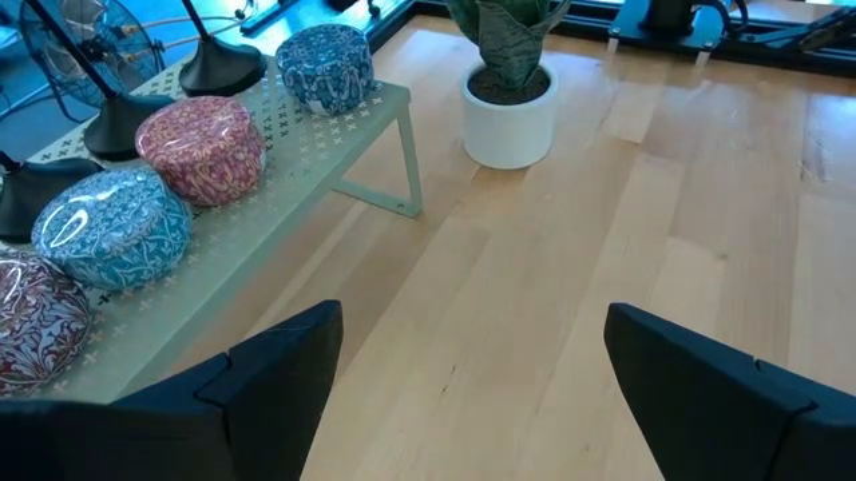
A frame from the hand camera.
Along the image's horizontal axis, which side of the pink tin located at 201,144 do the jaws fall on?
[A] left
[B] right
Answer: B
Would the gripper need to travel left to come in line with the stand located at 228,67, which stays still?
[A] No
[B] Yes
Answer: B
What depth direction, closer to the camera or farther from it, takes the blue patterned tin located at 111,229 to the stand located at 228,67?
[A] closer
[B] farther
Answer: B
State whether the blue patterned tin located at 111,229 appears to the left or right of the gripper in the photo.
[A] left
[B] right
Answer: A
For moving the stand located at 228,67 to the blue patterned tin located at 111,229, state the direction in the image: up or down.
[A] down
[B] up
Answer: A
